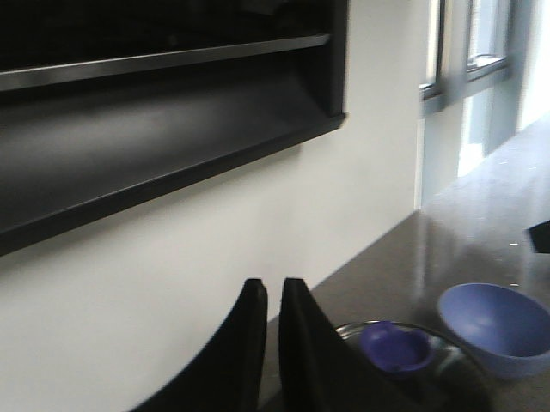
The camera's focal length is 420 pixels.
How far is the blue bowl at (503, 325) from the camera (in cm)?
60.9
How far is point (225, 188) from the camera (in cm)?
54.4
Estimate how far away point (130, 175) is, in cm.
37.8
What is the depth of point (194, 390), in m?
0.063
